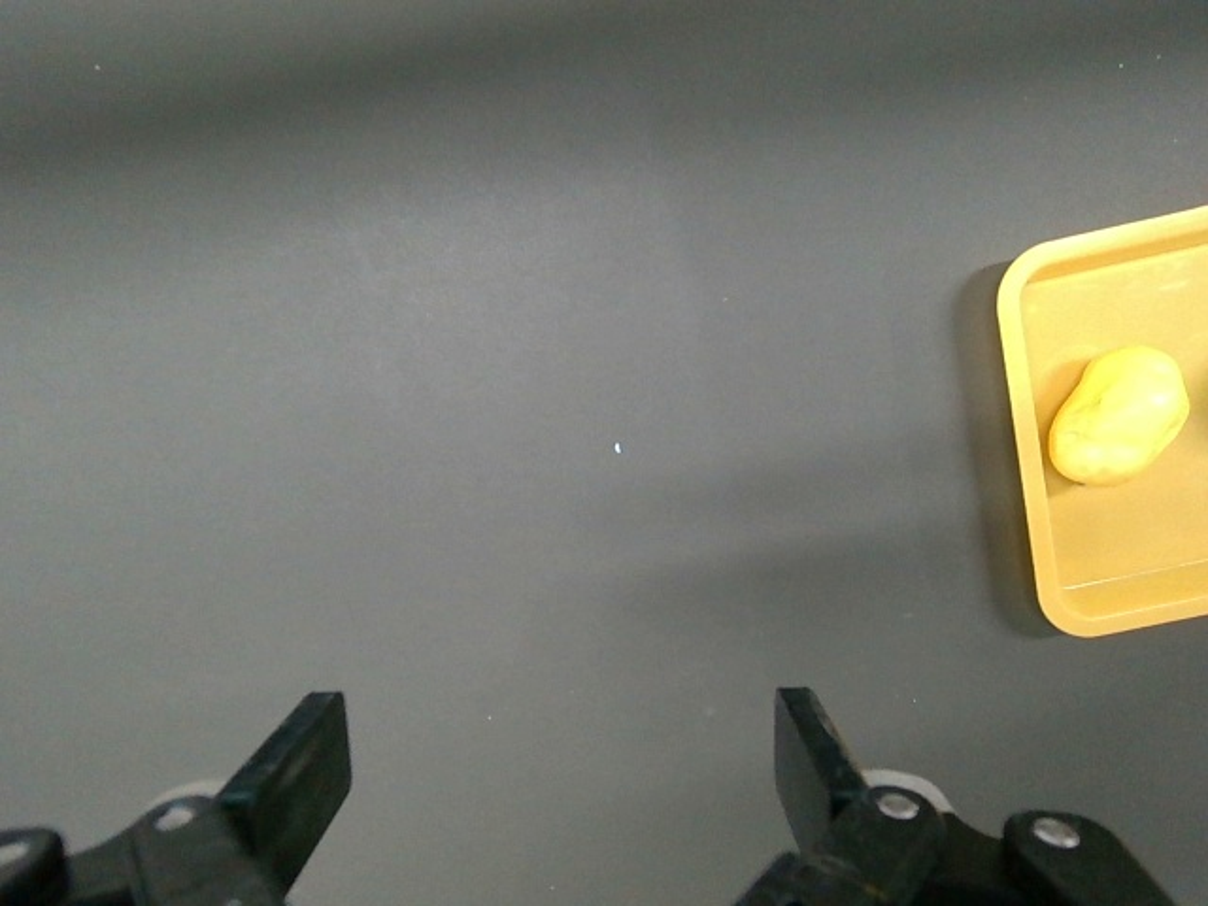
For the tray at 1118,552 to reach the yellow potato, which vertical direction in the image does it need to move? Answer: up
which way would the yellow potato have to go, left or right, to be in the middle of the frame horizontally? Answer: left
Give the horizontal direction the tray at 1118,552 has to move in to be centred in the image. Answer: left
